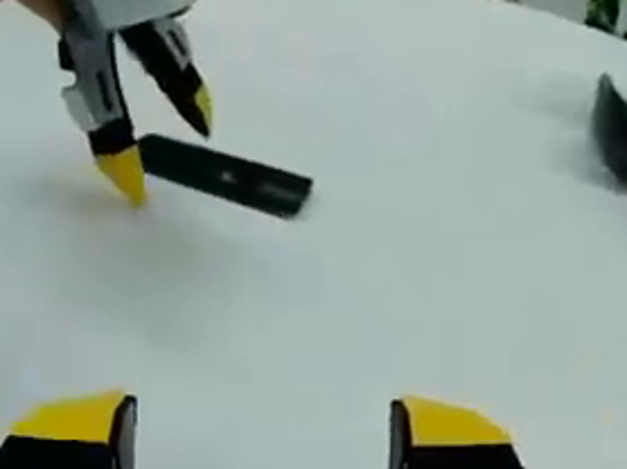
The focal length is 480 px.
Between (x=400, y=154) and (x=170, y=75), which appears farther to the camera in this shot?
(x=400, y=154)

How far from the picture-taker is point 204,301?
0.911ft

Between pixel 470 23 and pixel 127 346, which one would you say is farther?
pixel 470 23

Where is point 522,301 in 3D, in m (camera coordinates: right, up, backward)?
(0.141, -0.048, -0.298)

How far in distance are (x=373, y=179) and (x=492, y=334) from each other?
0.536ft

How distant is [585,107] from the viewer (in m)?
0.536

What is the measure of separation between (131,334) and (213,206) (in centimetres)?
12.1

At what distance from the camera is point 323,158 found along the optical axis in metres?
0.396

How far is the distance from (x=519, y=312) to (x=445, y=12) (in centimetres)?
66.5

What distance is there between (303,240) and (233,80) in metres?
0.256

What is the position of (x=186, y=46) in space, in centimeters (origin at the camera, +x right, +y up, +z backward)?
(-9.3, 13.9, -32.2)

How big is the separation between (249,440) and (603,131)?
0.415m

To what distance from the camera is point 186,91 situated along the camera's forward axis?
0.331 m

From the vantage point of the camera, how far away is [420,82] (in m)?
0.528

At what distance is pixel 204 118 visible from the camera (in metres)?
0.349

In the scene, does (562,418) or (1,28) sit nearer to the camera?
(562,418)

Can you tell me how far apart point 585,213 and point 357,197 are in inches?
8.21

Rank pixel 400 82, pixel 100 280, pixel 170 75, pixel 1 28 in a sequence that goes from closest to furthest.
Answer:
pixel 100 280, pixel 170 75, pixel 400 82, pixel 1 28

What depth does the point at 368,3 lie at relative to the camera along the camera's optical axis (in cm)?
76.2

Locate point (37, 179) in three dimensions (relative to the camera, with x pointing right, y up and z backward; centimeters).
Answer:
(-22.5, 4.0, -34.0)

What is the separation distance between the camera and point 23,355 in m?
0.229

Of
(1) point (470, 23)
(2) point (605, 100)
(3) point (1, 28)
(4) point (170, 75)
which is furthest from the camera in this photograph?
(1) point (470, 23)

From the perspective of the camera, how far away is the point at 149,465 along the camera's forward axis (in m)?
0.200
